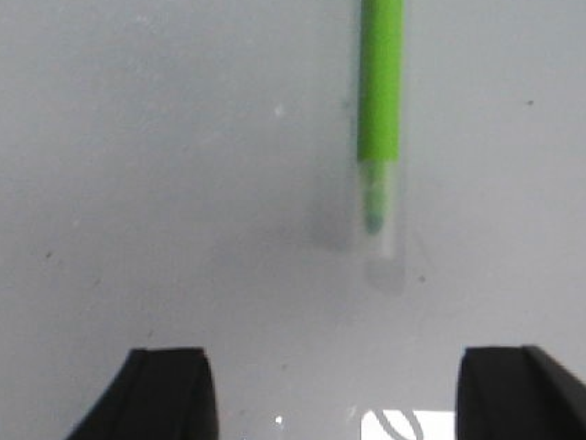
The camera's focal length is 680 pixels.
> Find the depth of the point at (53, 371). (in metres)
0.259 m.
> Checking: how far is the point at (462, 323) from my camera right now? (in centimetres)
25.6 cm.
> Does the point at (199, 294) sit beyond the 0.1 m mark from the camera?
Yes.
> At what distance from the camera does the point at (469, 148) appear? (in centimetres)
26.1 cm.
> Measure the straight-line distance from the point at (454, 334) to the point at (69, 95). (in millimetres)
174 mm.
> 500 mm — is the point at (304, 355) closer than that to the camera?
Yes.
